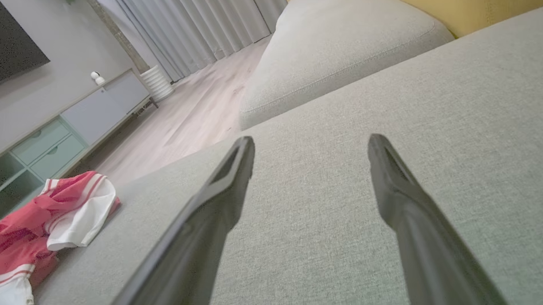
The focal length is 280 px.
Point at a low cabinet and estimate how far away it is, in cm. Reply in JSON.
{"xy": [54, 133], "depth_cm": 200.9}
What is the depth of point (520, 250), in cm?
16.6
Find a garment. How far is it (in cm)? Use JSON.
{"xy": [31, 242], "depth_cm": 39.4}
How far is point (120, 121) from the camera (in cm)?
261.4
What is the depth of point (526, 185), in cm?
19.3
